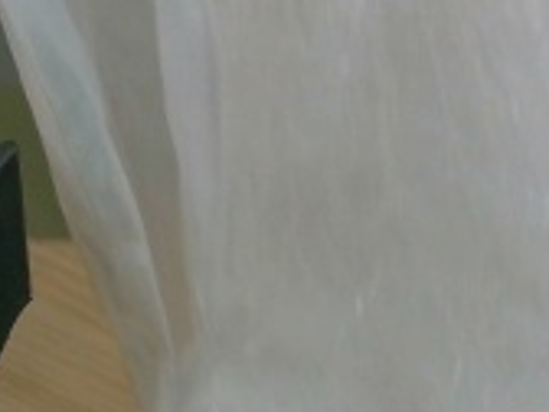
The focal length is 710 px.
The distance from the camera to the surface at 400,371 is 18.5cm.
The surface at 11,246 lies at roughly 9.2cm from the camera.
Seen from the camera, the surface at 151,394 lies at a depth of 19.3cm.
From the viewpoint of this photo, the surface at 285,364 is 18.9cm away.
